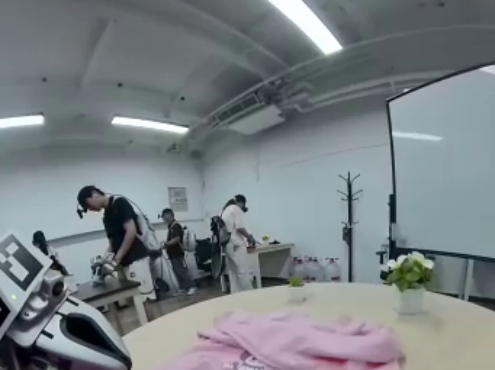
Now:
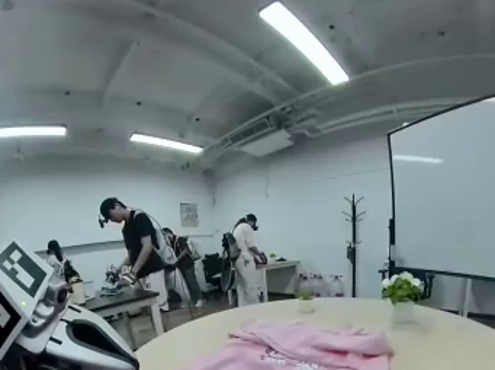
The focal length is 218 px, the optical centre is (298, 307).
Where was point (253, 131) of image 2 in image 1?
[241, 107]
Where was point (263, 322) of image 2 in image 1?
[242, 317]
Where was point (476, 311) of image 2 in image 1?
[477, 294]
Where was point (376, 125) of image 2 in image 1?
[372, 98]
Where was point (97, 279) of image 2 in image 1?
[82, 271]
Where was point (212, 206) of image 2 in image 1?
[202, 189]
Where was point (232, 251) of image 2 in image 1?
[222, 235]
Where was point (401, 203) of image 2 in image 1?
[402, 179]
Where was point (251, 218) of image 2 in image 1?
[240, 199]
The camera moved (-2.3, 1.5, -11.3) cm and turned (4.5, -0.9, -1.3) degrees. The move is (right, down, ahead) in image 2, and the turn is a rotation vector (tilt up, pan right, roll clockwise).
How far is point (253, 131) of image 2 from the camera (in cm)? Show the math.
In image 1: (241, 107)
Lens distortion: too large to triangulate
Depth: about 290.9 cm
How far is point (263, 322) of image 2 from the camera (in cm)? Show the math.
In image 1: (242, 317)
Lens distortion: small
Corrected for the turn = (242, 317) rotated by (-4.5, 0.9, 1.3) degrees = (245, 333)
Parallax in x = 245 - 263 = -18 px
Pixels from centre = 245 - 298 = -53 px
Depth = (focal length * move right - pixels from centre * move ahead) / parallax = (218 * (-2.3) - (-53) * (-11.3)) / (-18) = (-501.4 - 598.9) / (-18) = -1100.3 / (-18) = 61.1 cm
